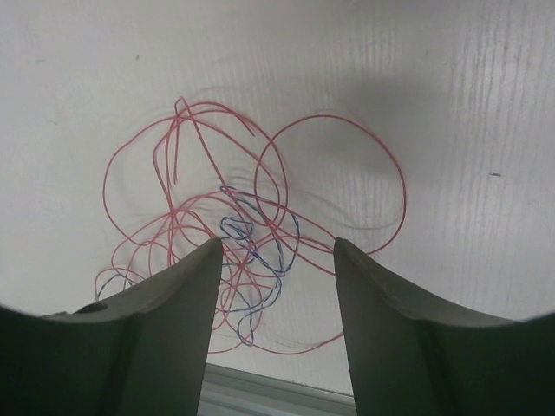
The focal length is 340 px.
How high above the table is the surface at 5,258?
About 0.000 m.

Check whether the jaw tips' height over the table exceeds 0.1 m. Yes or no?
No.

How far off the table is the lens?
About 0.185 m.

